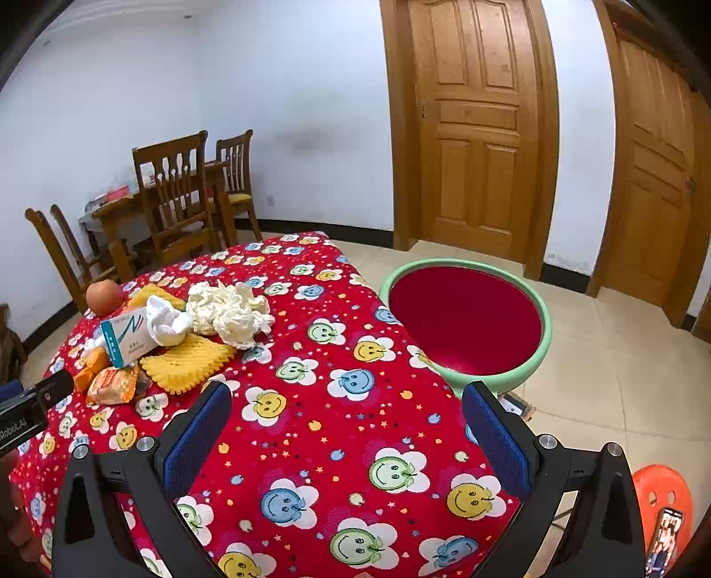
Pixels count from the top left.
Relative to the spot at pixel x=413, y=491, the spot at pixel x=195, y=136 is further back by 83.3 cm.
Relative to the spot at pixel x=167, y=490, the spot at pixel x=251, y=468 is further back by 10.9 cm.
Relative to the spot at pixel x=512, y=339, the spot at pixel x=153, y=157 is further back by 44.1 cm.
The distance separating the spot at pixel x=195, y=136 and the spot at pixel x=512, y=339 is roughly 143.7 cm.
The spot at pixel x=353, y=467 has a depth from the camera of 15.9 cm.
